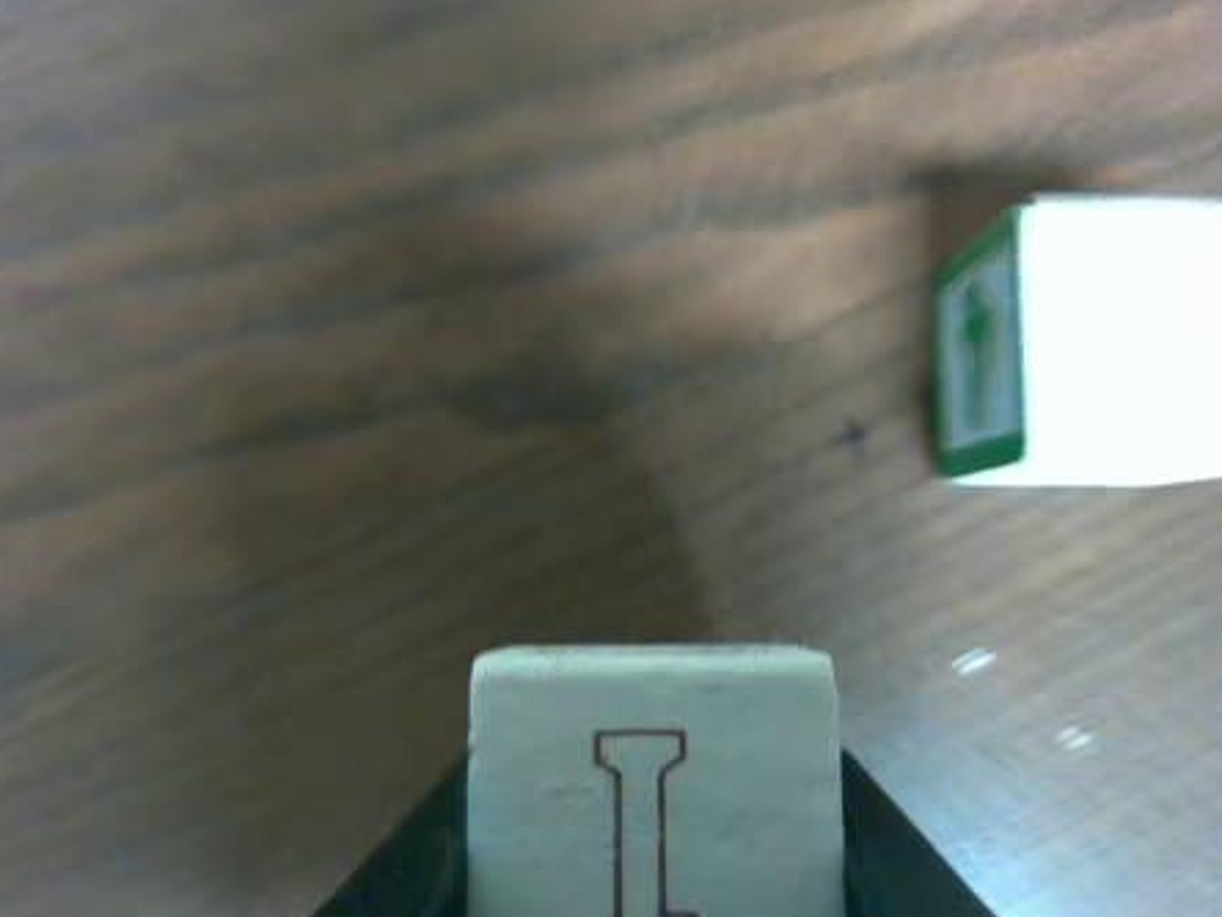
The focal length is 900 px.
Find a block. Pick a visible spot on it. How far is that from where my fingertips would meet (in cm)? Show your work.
Where the fingertips would meet: at (640, 803), depth ≈ 9.5 cm
Block: at (653, 769), depth ≈ 7.6 cm
Forward = object depth - fingertip depth = 7.6 - 9.5 = -1.9 cm
Right of the fingertips ≈ 0.1 cm
Down from the fingertips ≈ -1.0 cm
Total distance = √(forward² + right² + down²) = √((-1.9)² + 0.1² + (-1.0)²) = 2.1 cm
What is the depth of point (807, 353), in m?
0.128
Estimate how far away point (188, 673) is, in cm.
12.0
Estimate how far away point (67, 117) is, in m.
0.125
